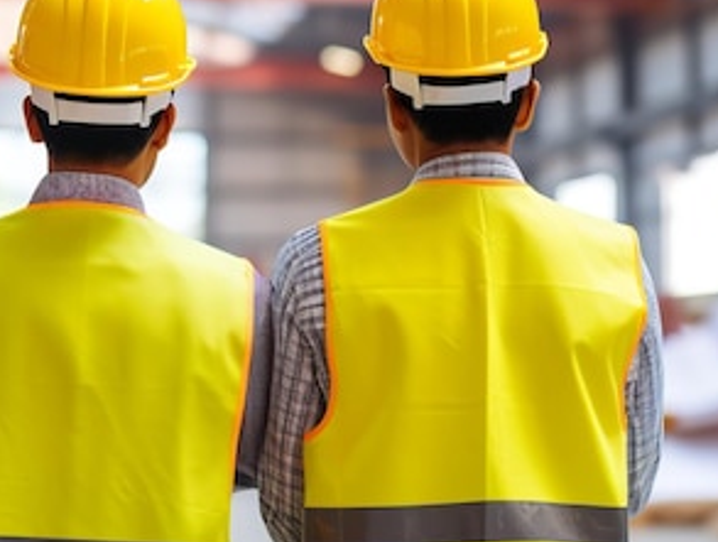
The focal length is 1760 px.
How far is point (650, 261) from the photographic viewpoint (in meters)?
27.2

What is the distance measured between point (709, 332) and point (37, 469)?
1308 centimetres

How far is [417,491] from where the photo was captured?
2.19 meters

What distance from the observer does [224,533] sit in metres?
2.21

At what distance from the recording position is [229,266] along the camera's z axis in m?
2.25

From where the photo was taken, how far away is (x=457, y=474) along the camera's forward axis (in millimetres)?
2191

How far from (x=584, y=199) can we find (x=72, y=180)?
1096 inches

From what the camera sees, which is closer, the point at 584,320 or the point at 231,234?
the point at 584,320

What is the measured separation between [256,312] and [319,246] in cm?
12

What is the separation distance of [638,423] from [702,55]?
80.7 feet

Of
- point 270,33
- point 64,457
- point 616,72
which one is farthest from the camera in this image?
point 270,33

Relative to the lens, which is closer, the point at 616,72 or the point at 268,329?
the point at 268,329

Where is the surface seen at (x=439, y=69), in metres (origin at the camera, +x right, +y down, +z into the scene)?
(0.11, -0.27, 2.32)

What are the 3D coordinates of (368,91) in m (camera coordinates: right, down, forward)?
(0.19, -3.52, 34.62)

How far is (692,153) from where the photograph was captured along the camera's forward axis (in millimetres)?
26172

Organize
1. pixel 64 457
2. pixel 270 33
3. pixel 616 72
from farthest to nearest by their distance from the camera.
pixel 270 33, pixel 616 72, pixel 64 457

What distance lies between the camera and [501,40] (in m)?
2.34

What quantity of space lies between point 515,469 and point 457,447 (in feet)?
0.26

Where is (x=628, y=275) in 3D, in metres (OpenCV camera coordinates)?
(0.35, 0.01, 2.30)

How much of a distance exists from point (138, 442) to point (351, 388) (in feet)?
0.89

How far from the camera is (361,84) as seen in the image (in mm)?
33961

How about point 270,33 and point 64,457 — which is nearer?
point 64,457

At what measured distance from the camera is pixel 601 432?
224 centimetres
